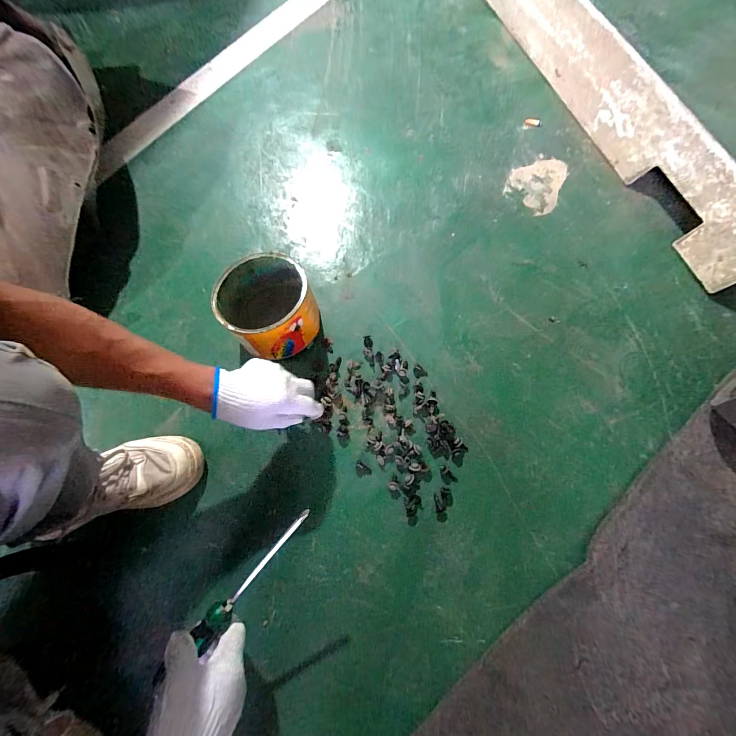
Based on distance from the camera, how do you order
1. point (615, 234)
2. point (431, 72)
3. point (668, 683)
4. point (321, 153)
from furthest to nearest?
point (431, 72)
point (321, 153)
point (615, 234)
point (668, 683)

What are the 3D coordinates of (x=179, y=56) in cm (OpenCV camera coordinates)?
(-53.8, -89.1, 97.2)

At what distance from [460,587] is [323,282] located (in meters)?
0.55

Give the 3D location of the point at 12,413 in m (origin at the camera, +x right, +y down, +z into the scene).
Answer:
(-0.204, 0.026, 0.195)

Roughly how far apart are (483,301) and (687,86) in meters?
0.84

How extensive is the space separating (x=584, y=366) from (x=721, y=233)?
34.9 cm

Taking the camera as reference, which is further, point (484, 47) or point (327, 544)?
point (484, 47)

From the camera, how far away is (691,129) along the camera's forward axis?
0.64 meters

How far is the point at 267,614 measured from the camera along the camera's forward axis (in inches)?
18.27

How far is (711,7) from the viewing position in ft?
2.95

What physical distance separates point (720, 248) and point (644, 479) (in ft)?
1.45

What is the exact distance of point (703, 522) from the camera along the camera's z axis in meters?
0.48

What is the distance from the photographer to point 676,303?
61.3 cm

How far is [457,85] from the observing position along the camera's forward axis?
0.83m

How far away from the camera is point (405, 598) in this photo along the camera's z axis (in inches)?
18.39

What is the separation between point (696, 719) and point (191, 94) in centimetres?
150.9

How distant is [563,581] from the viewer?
0.46 metres

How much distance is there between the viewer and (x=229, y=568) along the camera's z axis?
49.1 cm

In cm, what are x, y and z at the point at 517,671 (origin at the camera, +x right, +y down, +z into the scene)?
(18.8, 38.3, 42.9)

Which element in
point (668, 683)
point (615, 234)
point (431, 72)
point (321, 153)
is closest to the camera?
point (668, 683)

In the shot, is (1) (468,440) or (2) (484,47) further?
(2) (484,47)

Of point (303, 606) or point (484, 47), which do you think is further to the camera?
point (484, 47)

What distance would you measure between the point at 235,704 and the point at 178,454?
30.8cm
